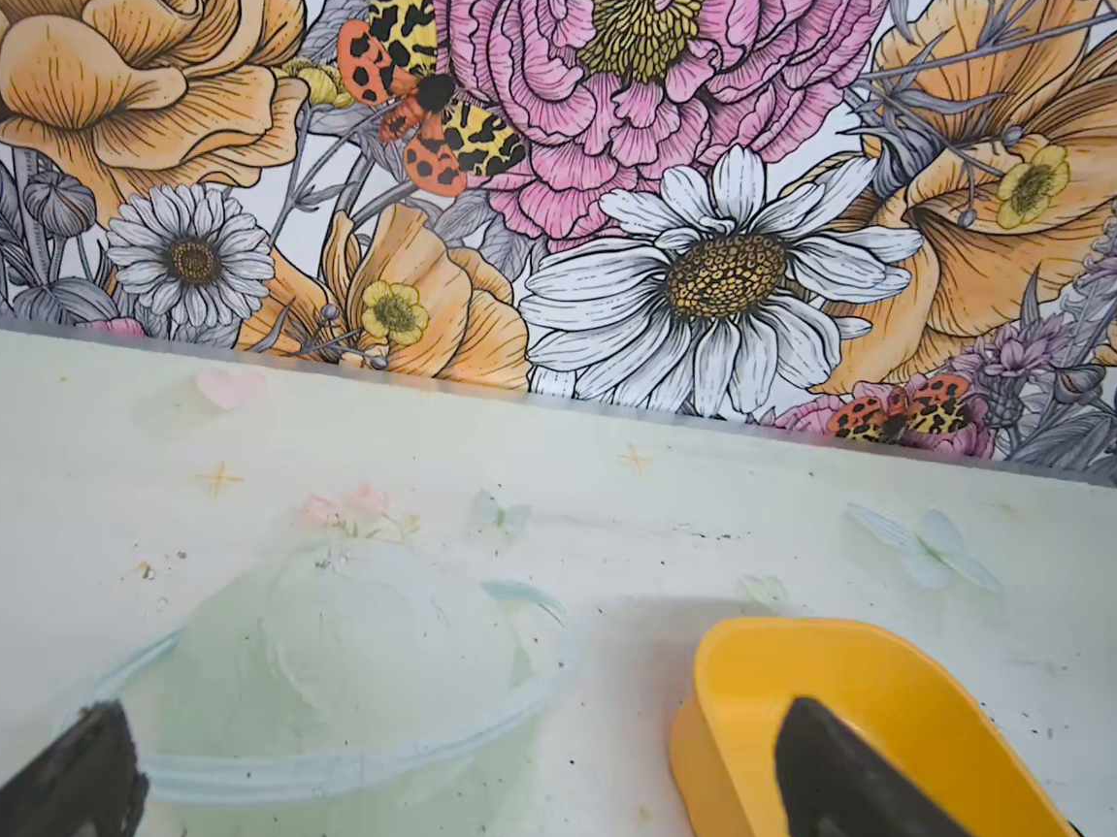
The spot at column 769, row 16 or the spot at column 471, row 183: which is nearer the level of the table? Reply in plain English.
The spot at column 471, row 183 is lower.
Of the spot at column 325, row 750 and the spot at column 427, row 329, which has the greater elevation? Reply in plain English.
The spot at column 427, row 329 is higher.
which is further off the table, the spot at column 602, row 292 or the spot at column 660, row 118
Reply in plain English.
The spot at column 660, row 118 is higher.
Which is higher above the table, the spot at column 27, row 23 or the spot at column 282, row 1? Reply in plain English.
The spot at column 282, row 1 is higher.
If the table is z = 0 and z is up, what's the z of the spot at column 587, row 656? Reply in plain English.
Its height is 0.000 m.
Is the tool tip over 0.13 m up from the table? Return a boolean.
True
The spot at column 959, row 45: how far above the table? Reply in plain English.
Its height is 0.326 m.
